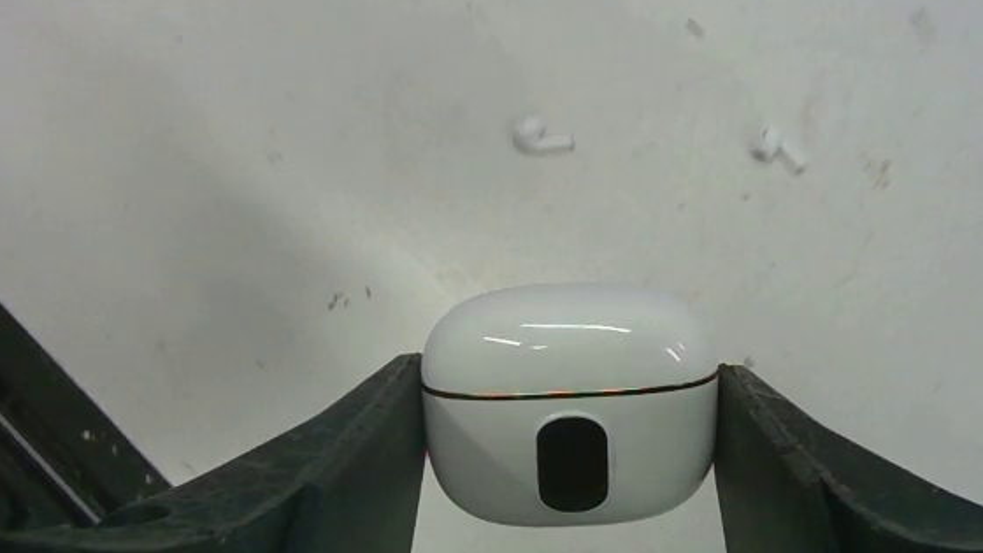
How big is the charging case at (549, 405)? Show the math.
Physical size: about 5.1 cm
Edge pixels: (423, 405), (715, 405)
Size in the image = 715 - 423 = 292 px
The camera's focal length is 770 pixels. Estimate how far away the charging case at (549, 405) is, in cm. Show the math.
Distance = focal length * physical size / size in the image = 770 * 5.1 / 292 = 13.4 cm
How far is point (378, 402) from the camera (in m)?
0.117
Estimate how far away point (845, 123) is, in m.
0.408
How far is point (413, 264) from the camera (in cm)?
37.4
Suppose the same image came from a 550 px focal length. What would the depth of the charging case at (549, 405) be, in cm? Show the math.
Distance = focal length * physical size / size in the image = 550 * 5.1 / 292 = 9.6 cm
